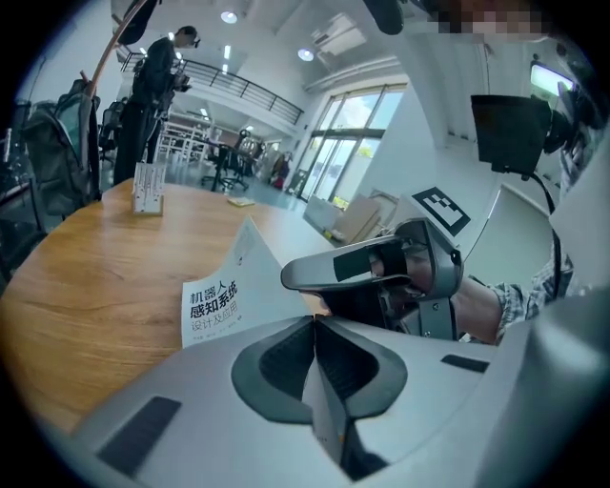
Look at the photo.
Query: Compare the cover located at (216, 299) with the spot at (349, 138): which one is closer to the camera? Not visible? Then just say "null".
Result: the cover located at (216, 299)
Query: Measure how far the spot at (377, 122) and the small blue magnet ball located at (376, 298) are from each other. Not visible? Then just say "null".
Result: null
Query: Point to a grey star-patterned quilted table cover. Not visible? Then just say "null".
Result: null
